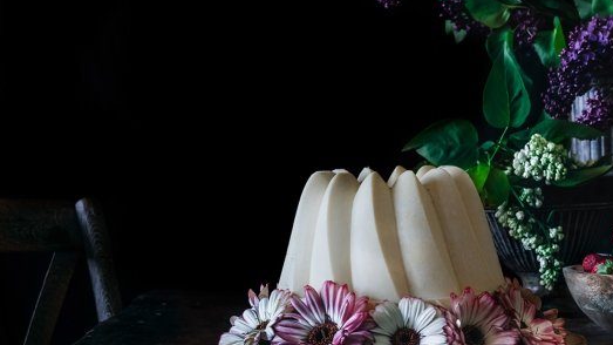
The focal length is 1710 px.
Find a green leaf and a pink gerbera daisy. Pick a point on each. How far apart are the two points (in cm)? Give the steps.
Green leaf: pixel (505, 89), depth ~ 177.9 cm
Pink gerbera daisy: pixel (324, 325), depth ~ 129.9 cm
Difference in the image plane ~ 26.5 cm
Depth difference = 177.9 - 129.9 = 48.0 cm
Straight-line distance = sqrt(difference in the image plane**2 + depth difference**2) = sqrt(26.5**2 + 48.0**2) = 54.8 cm
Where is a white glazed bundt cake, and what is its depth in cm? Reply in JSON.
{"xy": [392, 234], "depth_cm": 136.6}
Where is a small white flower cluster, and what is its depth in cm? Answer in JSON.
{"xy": [535, 241], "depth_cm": 168.6}
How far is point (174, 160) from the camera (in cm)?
209.6
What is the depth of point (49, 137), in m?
2.07
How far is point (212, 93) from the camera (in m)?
2.09
